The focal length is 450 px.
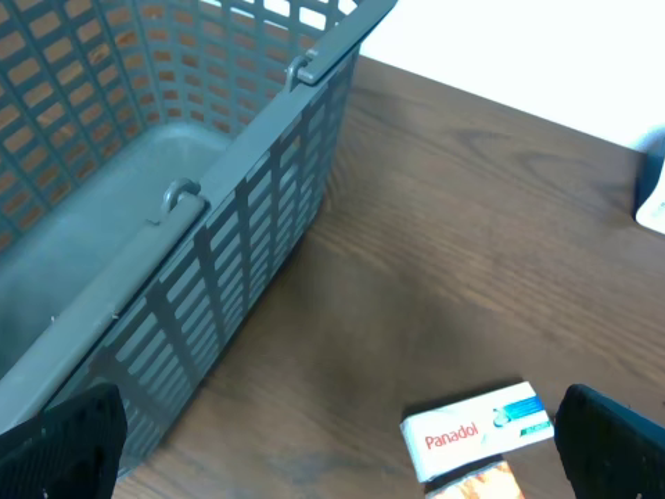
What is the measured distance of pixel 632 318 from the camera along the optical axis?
48.3cm

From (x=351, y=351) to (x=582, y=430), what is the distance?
0.36 meters

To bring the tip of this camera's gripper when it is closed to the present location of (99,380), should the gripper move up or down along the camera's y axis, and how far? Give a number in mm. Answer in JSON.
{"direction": "down", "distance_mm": 21}

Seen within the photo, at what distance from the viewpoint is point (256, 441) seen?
39.4cm

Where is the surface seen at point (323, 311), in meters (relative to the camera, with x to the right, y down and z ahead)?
(-0.009, 0.063, 0.464)

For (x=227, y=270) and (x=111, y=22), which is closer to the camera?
(x=227, y=270)

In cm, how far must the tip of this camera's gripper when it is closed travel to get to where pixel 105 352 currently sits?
12.5

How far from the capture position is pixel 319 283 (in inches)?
18.92

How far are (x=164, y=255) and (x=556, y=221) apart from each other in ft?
1.69

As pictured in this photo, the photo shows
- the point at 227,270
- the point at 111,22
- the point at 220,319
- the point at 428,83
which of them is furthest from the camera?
the point at 428,83

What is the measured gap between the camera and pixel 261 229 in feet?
1.01

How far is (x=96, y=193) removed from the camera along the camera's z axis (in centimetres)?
48.4

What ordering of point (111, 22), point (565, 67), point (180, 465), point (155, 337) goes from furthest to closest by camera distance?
point (565, 67), point (111, 22), point (180, 465), point (155, 337)

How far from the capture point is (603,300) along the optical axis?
49.4 centimetres

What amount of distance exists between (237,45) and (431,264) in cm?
29.9

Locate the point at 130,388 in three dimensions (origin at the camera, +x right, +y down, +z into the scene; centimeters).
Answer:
(-10.3, 7.1, 22.9)

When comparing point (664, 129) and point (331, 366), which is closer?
point (331, 366)

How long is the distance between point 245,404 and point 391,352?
14.6 cm

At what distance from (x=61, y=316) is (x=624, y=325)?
52.6cm

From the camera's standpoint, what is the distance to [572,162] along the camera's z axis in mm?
608

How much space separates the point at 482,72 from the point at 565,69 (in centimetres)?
11.0

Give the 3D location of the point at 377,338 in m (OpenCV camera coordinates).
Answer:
(0.045, 0.090, 0.452)

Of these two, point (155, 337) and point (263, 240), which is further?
point (263, 240)

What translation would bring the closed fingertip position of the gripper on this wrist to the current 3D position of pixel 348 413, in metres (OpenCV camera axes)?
(0.014, 0.116, 0.316)

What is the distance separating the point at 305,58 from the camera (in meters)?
0.23

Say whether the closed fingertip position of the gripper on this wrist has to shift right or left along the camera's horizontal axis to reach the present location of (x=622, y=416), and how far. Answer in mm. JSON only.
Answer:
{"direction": "right", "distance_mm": 49}

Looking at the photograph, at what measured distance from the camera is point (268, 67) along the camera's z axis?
416 mm
